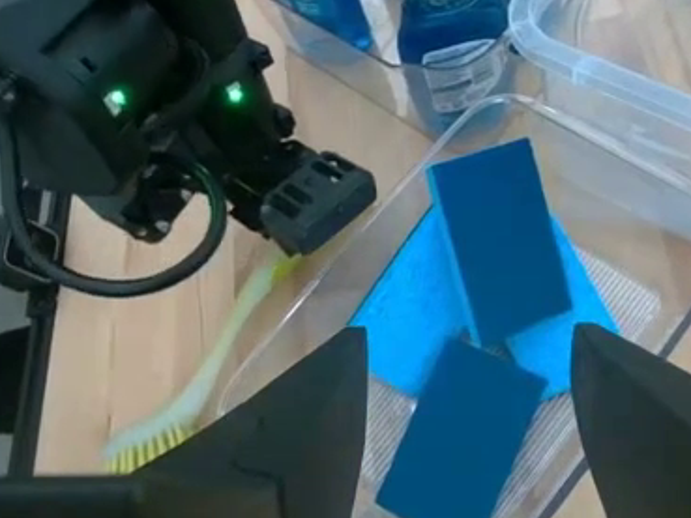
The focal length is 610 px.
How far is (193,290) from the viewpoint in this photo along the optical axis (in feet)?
1.52

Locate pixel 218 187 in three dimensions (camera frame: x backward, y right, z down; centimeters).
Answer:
(-30.4, -6.1, -3.5)

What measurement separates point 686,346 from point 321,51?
36.4 centimetres

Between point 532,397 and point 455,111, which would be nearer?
point 532,397

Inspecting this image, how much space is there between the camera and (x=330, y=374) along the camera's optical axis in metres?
0.08

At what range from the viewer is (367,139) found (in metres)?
0.47

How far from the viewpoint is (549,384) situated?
34.1 cm

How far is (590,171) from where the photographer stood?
404mm

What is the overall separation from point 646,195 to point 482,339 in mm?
159

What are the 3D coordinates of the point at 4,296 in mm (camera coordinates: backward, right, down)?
(-1689, -879, 96)

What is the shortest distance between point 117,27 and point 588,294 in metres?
0.28

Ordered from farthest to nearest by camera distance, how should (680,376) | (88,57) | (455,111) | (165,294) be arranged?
(165,294), (455,111), (88,57), (680,376)

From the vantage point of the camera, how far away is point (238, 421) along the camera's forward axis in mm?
72

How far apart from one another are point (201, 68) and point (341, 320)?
0.644 feet

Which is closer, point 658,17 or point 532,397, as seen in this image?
point 532,397

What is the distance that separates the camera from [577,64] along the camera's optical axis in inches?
10.51

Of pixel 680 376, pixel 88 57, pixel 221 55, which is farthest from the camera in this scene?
pixel 221 55

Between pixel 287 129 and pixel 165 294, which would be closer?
pixel 287 129

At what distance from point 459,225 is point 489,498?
0.490 feet

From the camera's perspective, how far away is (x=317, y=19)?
46.4cm

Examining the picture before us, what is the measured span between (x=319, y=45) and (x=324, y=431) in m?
0.48

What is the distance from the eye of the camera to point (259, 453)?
2.51 inches

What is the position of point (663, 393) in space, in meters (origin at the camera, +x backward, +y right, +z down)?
(-0.073, 0.040, 0.017)
